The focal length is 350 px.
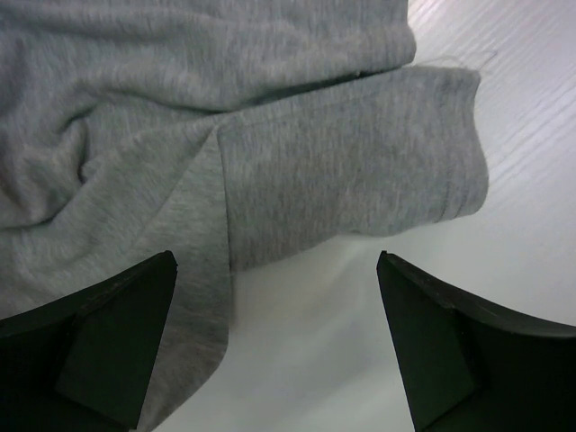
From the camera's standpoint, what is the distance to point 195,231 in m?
0.173

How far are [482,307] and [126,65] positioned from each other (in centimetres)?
16.6

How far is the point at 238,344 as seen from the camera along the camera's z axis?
197 millimetres

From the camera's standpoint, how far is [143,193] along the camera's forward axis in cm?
17.1

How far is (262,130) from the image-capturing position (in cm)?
15.5

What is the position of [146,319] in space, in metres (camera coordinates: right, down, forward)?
(-0.050, 0.036, 0.120)

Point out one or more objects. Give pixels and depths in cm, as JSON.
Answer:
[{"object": "grey sleeveless garment", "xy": [270, 135], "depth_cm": 15.6}]

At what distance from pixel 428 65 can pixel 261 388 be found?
7.43 inches

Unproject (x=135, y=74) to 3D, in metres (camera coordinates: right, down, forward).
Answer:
(-0.070, -0.063, 0.156)

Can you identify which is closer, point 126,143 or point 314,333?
point 126,143

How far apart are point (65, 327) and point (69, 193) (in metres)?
0.116

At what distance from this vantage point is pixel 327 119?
15.2cm

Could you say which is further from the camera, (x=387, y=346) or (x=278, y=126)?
(x=387, y=346)

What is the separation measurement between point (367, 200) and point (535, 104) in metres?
0.083

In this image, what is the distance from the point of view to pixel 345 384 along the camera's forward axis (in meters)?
0.196

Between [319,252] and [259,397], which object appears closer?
[319,252]

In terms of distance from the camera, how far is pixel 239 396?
0.675 ft

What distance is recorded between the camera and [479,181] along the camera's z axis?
5.79 inches
